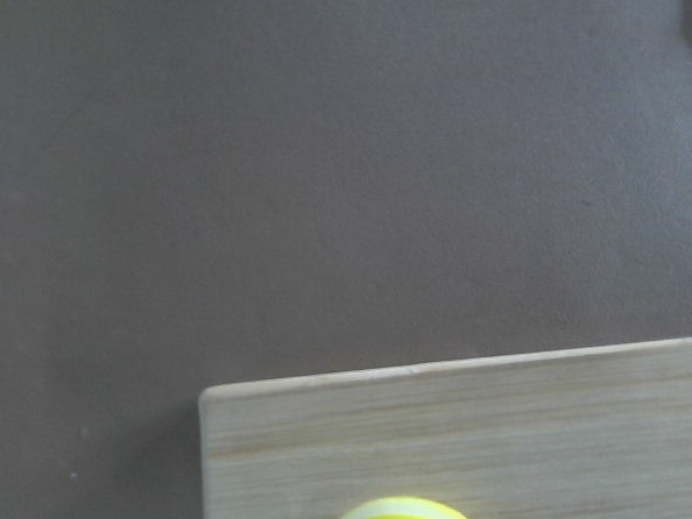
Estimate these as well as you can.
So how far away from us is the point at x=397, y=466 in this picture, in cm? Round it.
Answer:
Roughly 15 cm from the viewpoint.
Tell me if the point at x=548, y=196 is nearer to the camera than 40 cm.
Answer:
Yes.
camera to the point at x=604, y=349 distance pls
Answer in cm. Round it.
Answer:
About 16 cm from the camera.
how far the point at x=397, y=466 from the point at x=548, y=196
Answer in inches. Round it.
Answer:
Just about 4 in.
